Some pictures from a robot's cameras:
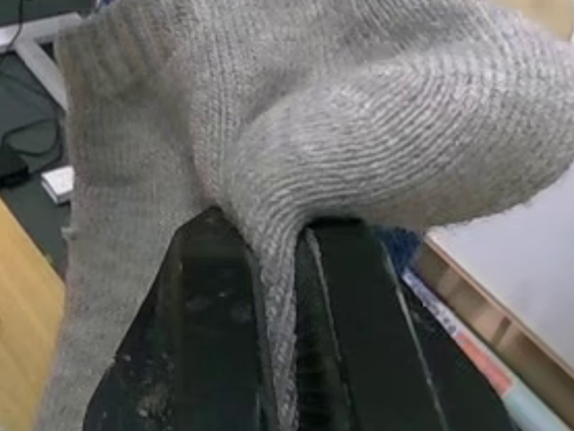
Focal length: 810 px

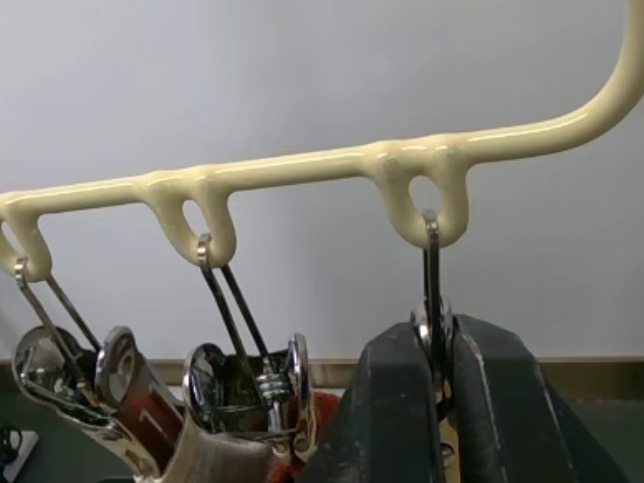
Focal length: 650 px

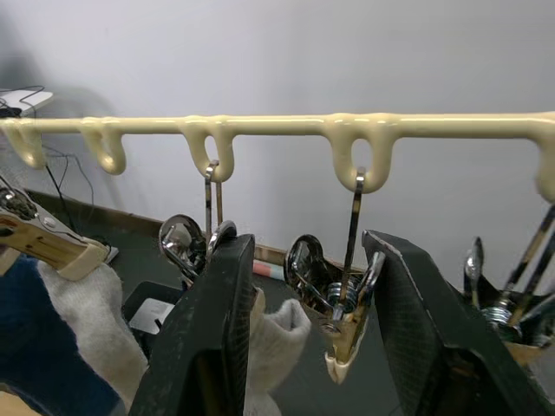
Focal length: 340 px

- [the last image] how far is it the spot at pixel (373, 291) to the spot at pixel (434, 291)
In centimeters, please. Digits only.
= 2.7
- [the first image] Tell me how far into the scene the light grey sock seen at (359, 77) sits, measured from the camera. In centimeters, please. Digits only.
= 8.3
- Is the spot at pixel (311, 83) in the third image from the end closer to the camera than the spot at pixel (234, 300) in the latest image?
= No.
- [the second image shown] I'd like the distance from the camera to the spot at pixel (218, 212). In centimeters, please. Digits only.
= 13.6
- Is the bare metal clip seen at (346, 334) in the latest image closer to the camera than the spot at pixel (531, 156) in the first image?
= No.
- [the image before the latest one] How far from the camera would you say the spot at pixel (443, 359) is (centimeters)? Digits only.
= 9.7
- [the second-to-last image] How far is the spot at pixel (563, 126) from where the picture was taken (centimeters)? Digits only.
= 11.4
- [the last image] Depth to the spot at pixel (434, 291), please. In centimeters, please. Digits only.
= 6.8
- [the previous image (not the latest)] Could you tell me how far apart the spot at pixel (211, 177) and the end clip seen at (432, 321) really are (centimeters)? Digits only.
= 5.6
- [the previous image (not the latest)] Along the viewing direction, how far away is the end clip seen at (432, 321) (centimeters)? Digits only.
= 10.3
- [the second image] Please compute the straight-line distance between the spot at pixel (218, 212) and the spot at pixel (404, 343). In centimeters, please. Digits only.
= 6.0
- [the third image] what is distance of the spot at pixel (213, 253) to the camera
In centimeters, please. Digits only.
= 8.6
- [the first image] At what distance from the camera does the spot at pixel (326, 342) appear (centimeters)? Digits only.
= 7.1
